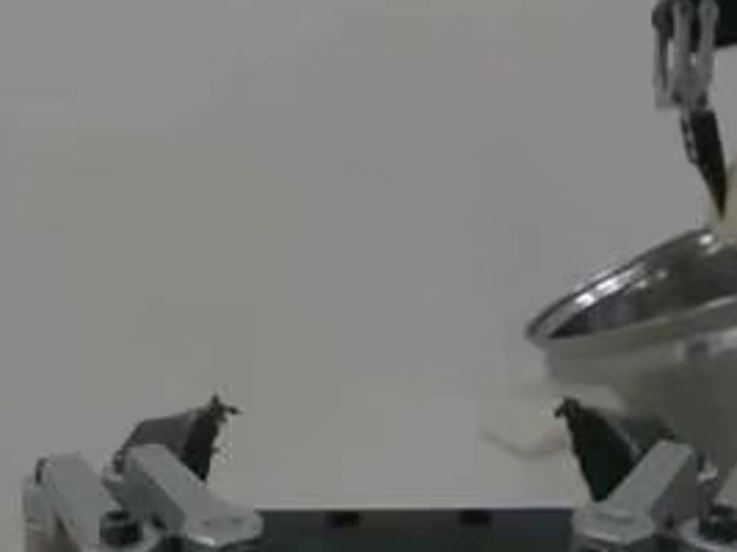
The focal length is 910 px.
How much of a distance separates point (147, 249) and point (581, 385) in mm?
404

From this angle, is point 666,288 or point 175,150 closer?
point 666,288

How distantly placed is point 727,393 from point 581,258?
41.1cm

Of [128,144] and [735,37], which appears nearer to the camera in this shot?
[735,37]

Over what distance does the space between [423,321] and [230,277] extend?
0.153 m

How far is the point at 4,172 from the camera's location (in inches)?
25.80

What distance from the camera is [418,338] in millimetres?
713

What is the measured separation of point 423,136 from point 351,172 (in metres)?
0.064

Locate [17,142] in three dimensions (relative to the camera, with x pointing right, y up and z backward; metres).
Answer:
(-0.258, 0.099, -0.656)

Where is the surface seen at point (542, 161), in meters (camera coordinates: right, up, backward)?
(0.138, 0.092, -0.722)

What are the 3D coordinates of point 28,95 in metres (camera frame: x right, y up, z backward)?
(-0.251, 0.134, -0.655)

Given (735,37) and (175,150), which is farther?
(175,150)

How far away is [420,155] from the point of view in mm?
708

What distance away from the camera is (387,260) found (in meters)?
0.707

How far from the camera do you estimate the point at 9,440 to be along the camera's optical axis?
26.39 inches

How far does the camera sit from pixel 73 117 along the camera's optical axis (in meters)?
0.663

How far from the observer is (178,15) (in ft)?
2.211

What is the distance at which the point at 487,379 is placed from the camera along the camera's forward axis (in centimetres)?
72.1

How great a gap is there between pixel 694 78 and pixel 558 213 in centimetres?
28.1

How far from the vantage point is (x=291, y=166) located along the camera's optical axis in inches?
27.30

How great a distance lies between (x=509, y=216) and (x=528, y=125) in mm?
74
